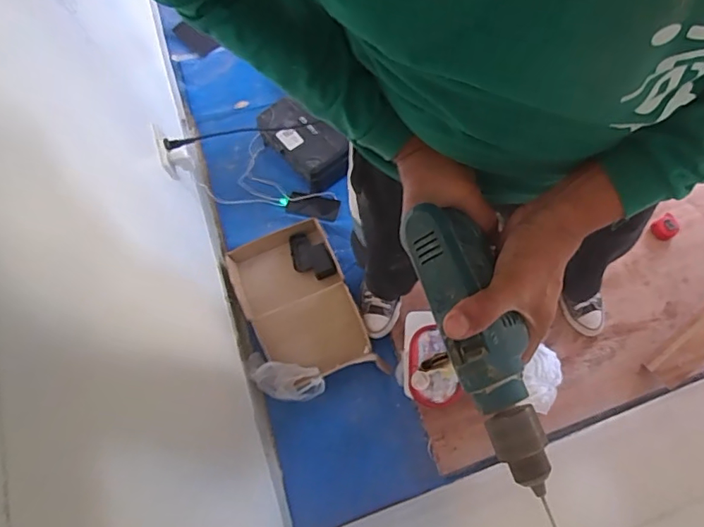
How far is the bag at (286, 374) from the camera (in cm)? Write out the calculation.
Opposite edges: (247, 368), (325, 389)
True span ~ 20.1 cm
Span in pixels = sqrt((325 - 247)**2 + (389 - 368)**2) = 81 px
Focal length ~ 500 px
Depth = focal length * true span / span in pixels = 500 * 20.1 / 81 = 124.1 cm
